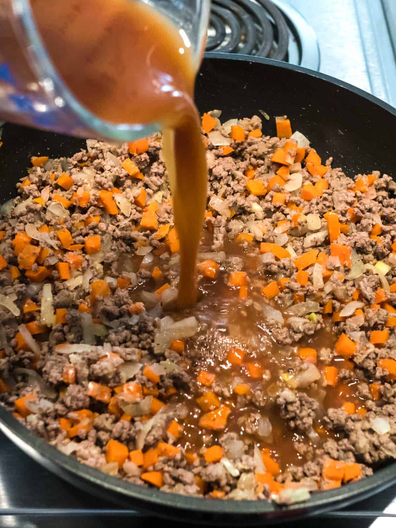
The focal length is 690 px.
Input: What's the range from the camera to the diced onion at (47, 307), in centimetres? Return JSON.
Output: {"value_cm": 42.0}
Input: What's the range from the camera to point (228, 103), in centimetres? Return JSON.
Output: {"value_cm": 49.7}
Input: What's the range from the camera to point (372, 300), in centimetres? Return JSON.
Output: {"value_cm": 43.8}
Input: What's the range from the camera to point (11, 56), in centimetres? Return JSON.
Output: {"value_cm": 29.0}
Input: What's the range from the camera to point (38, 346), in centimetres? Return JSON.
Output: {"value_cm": 40.9}
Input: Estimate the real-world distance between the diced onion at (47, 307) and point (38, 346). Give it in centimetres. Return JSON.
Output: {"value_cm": 2.6}
